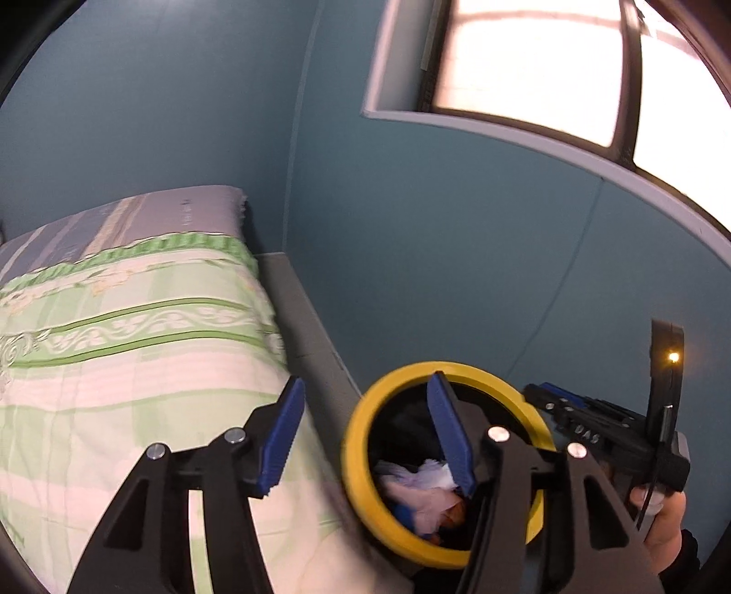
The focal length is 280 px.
Of the point at [360, 129] and the point at [170, 293], the camera is farther from the point at [360, 129].
The point at [414, 427] lies at roughly 39.2 centimetres from the camera.
The point at [171, 203] has a depth from the camera of 91.5 centimetres.
From the lens, the point at [544, 388] is about 21.1 centimetres away.
Seen from the camera, the point at [325, 496] lies at a depth of 25.1 centimetres.
The scene depth at the point at [238, 118] is 107.1 centimetres.
The distance separating the point at [170, 293] and the point at [238, 118] is roughly 119.8 centimetres.
